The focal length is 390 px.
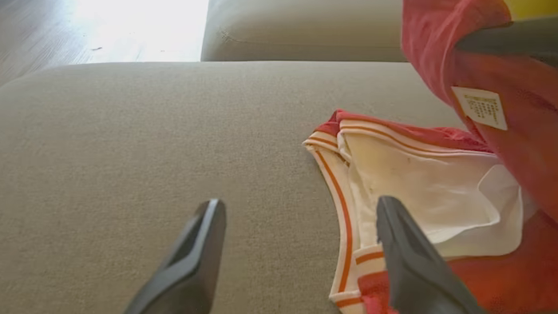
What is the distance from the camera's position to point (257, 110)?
37.1cm

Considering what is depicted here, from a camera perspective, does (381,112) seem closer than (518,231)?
No

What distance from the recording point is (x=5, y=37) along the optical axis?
150.0cm

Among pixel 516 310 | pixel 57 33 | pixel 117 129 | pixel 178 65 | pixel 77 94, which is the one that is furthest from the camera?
pixel 57 33

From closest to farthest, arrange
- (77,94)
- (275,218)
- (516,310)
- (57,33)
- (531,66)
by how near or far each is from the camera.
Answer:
(531,66)
(516,310)
(275,218)
(77,94)
(57,33)

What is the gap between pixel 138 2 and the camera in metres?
1.884

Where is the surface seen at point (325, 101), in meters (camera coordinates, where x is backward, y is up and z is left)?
(-0.391, 0.055, -0.047)

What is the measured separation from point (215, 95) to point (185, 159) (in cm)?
11.2

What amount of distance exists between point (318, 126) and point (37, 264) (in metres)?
0.234

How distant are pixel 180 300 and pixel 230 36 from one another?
2.141ft

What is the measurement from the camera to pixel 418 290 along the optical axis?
7.6cm

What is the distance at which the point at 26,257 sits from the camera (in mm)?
235

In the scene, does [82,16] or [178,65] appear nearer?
[178,65]

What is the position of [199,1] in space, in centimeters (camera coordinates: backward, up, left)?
(-193.7, 74.9, 37.9)

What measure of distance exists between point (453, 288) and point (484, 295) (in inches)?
6.59

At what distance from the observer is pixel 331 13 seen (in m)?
0.711

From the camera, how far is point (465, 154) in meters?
0.288

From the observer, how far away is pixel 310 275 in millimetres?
230

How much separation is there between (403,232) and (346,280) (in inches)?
5.88

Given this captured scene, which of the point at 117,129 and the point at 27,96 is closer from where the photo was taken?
the point at 117,129

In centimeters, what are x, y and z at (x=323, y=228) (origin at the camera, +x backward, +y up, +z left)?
(-25.7, -4.8, -3.0)

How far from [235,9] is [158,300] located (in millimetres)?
734

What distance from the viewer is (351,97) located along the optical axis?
1.307 feet
